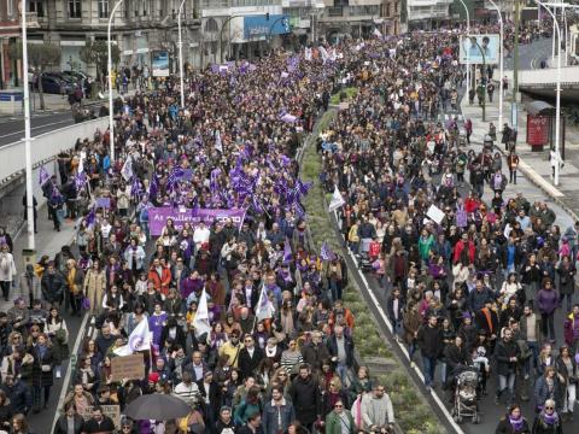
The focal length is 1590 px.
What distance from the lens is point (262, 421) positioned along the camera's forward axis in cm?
1898

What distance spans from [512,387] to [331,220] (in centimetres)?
1852

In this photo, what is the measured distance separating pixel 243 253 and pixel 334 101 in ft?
155

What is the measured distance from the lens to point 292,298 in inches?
990

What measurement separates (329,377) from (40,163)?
80.9ft

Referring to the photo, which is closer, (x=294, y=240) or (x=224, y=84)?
(x=294, y=240)

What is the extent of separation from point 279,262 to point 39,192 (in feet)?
50.7

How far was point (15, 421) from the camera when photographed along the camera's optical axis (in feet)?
58.9

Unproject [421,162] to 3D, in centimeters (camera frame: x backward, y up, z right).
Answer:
(-4671, 161, 388)

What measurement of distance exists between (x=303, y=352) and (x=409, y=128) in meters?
33.7

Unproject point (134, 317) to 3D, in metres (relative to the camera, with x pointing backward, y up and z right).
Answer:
(-23.41, -1.48, -2.27)

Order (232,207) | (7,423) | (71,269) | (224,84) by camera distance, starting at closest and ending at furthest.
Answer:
(7,423), (71,269), (232,207), (224,84)

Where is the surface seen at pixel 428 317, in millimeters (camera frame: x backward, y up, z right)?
(-23588, -1495, 2068)

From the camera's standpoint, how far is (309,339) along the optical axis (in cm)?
2153

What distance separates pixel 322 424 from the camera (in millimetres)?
19324

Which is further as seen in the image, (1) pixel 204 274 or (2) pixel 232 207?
(2) pixel 232 207

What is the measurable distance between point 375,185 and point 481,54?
38752mm

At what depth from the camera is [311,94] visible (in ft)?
230

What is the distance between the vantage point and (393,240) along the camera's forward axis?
3096 cm

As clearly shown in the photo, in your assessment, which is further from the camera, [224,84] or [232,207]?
[224,84]

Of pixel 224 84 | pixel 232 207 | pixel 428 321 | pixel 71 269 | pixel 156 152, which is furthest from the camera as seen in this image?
pixel 224 84

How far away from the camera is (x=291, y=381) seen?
20.4 m

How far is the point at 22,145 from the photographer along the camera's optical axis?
1636 inches
